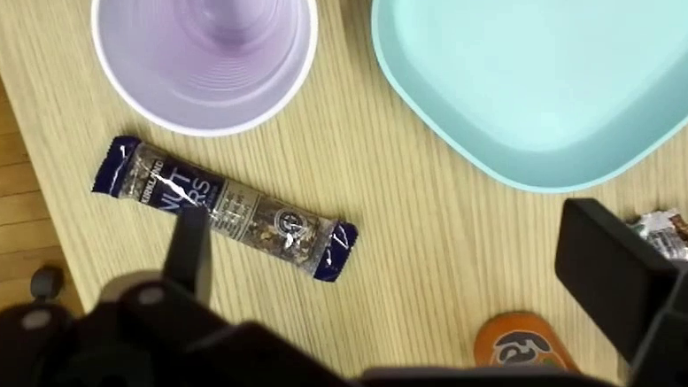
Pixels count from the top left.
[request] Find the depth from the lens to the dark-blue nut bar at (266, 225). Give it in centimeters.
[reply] 40.3
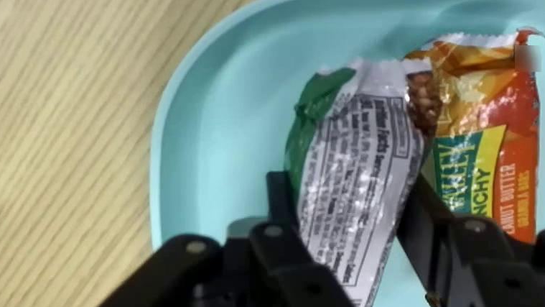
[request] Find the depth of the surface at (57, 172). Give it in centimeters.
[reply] 22.1
